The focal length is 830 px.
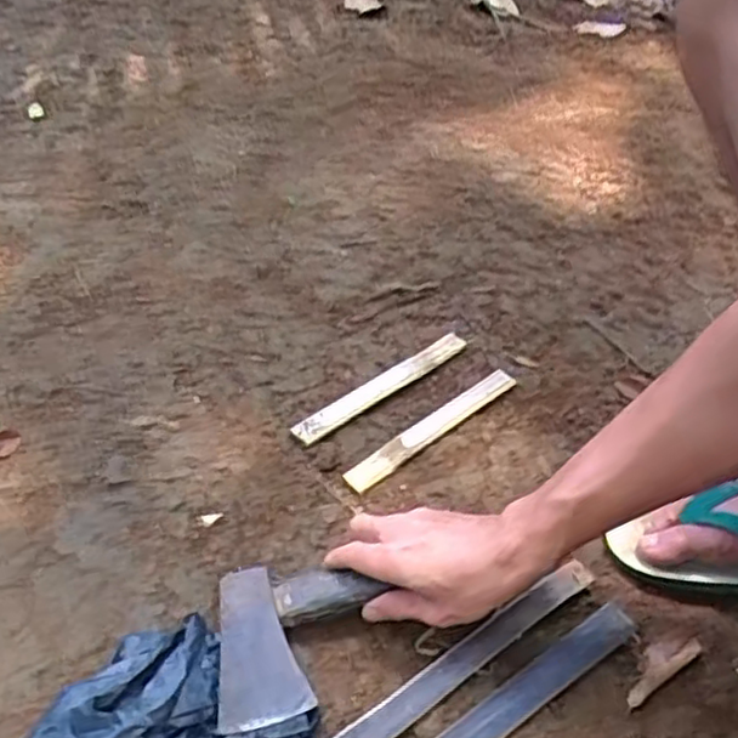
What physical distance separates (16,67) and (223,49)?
0.971ft

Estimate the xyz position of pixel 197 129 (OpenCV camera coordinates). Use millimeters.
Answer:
(-222, -305, 1122)

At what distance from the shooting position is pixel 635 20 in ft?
4.777

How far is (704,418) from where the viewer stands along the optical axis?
467 mm

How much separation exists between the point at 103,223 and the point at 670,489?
0.729 metres

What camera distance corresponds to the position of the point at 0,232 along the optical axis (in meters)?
0.959

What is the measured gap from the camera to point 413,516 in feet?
1.883

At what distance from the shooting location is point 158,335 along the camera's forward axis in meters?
0.847

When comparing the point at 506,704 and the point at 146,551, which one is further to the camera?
the point at 146,551

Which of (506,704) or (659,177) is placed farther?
(659,177)

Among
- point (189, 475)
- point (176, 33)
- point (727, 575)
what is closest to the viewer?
point (727, 575)

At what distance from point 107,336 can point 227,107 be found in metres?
0.456

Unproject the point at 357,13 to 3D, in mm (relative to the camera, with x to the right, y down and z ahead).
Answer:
(-16, -530, 1329)

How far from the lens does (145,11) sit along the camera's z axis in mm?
1377

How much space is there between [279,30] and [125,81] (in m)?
0.258

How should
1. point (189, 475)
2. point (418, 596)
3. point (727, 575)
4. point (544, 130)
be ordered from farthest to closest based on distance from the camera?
point (544, 130), point (189, 475), point (727, 575), point (418, 596)

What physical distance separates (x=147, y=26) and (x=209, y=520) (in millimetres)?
949

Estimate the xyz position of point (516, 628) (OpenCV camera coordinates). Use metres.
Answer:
(0.111, 0.194, 0.598)

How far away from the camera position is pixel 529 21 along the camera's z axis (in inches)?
53.29

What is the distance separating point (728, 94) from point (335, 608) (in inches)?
16.98

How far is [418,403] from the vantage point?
0.785m

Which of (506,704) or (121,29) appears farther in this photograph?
(121,29)

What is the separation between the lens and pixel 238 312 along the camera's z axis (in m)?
0.874
